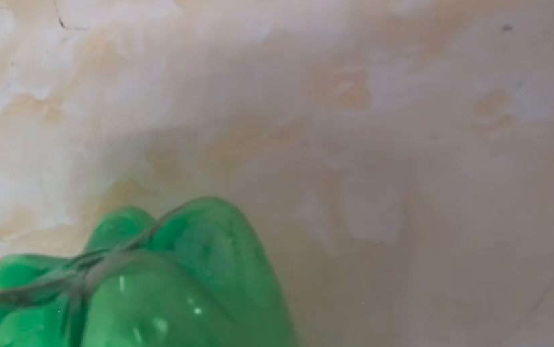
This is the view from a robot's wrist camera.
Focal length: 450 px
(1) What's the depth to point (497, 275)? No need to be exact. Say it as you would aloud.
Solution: eleven centimetres
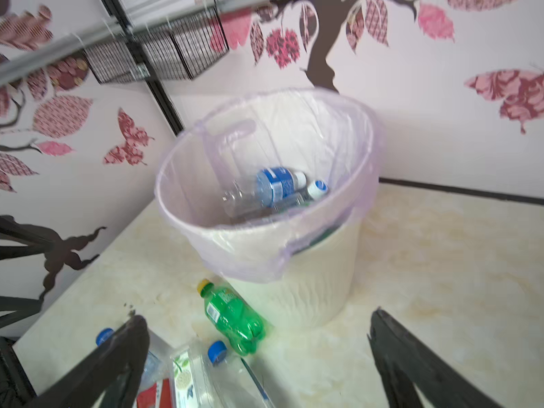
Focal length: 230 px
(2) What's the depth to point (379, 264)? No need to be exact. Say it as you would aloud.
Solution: forty-six centimetres
